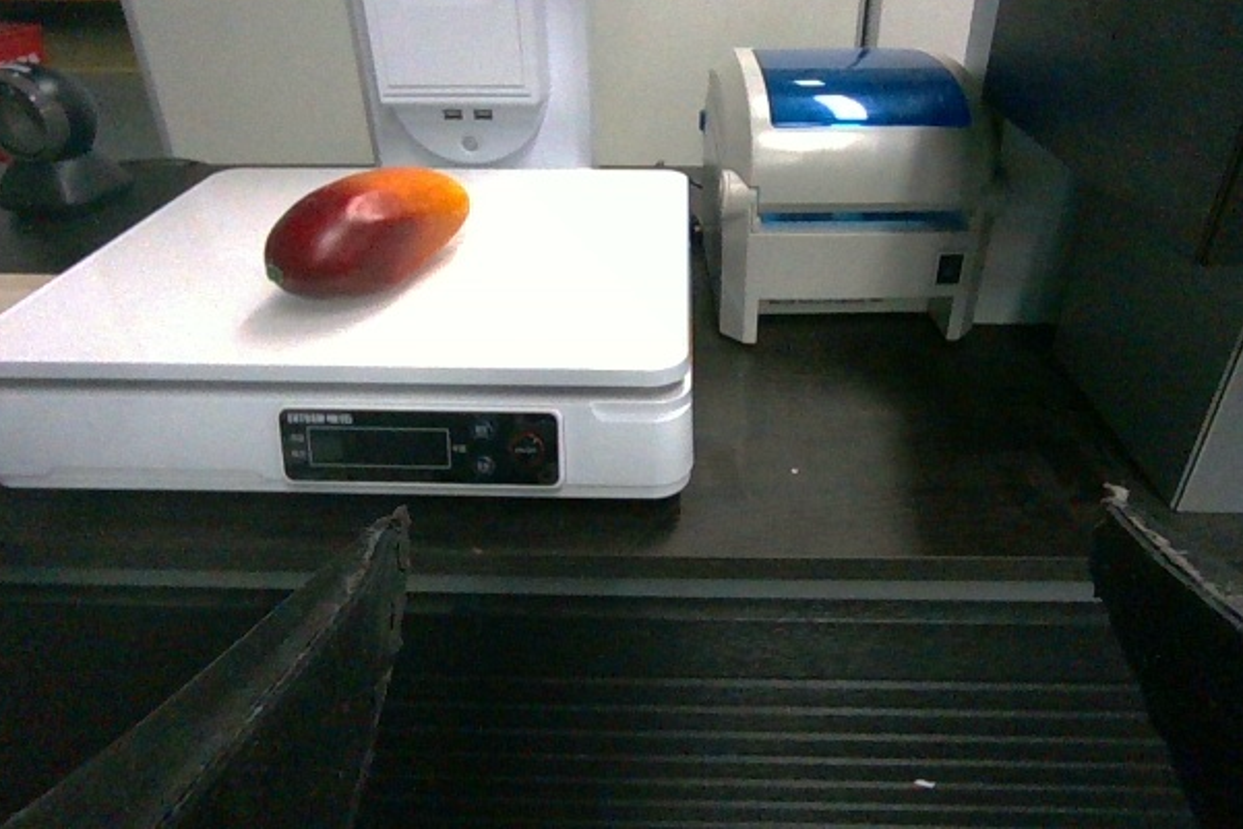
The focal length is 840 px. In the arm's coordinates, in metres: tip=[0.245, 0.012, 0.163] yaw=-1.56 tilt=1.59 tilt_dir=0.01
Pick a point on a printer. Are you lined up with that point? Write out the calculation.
Printer: at (846, 158)
Spot straight below the gripper: below the image
Error right in the image ≈ 0.097 m
Error up in the image ≈ 0.430 m
Image right, in the arm's axes = (cos(yaw), sin(yaw)) = (cos(-1.56), sin(-1.56)) = (0.011, -1.000)
Image up, in the arm's axes = (-sin(yaw), cos(yaw)) = (1.000, 0.011)
Move = error right × image right + error up × image up = 0.097 × (0.011, -1.000) + 0.430 × (1.000, 0.011) = (0.431, -0.092) m
Goal = tip + move = (0.245, 0.012) + (0.431, -0.092) = (0.676, -0.080) m
Distance to move = √(0.431² + (-0.092)²) = 0.441 m
Lined up (within 0.02 m)? 0.441 ≥ 0.02, so no
